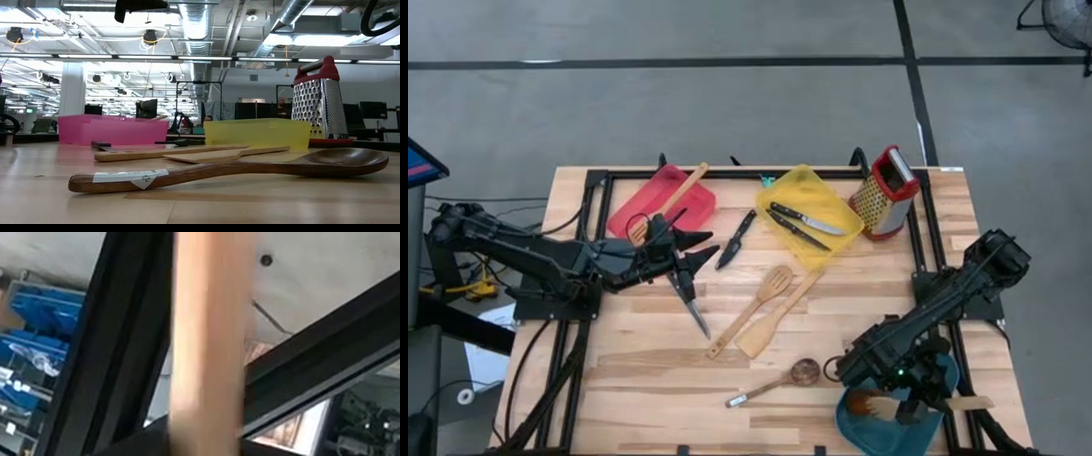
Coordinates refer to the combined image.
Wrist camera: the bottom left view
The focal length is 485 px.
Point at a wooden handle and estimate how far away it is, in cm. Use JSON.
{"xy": [210, 324], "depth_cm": 8.6}
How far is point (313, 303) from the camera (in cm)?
317.4
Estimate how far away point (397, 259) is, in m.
2.308
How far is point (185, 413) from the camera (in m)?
0.090
